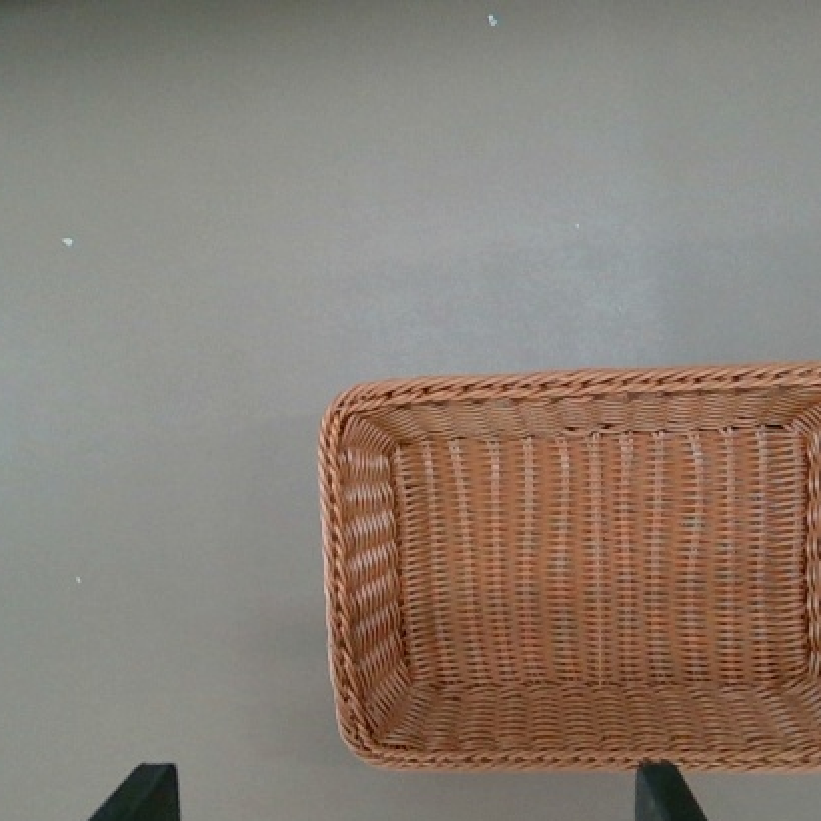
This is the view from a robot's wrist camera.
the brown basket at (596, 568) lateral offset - Right 10.2 centimeters.
